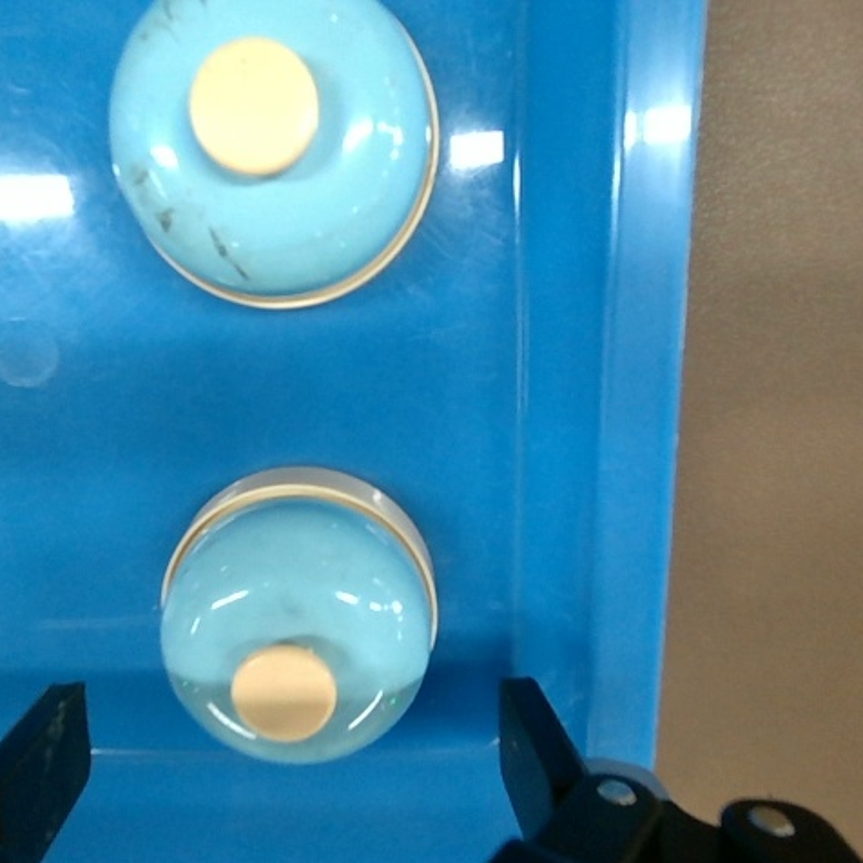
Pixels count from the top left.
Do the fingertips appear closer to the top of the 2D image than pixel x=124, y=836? yes
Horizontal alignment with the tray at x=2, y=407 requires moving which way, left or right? left
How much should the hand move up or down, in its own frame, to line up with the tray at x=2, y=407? up 66 mm
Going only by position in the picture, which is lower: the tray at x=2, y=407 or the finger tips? the finger tips
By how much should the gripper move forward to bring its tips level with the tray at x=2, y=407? 9 mm
